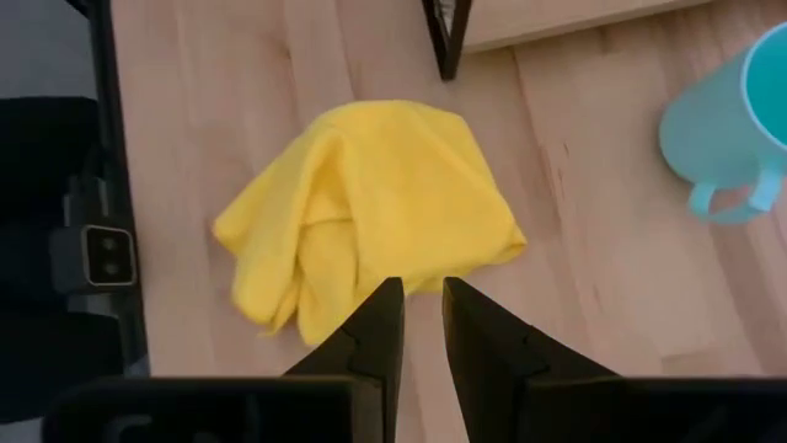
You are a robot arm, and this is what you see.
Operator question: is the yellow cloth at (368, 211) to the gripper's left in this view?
yes
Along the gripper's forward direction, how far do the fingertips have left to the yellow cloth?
16.3 centimetres
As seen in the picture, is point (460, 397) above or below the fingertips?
below
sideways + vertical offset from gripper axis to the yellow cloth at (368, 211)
2.6 centimetres left and 3.2 centimetres down
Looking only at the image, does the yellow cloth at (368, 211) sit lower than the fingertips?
no
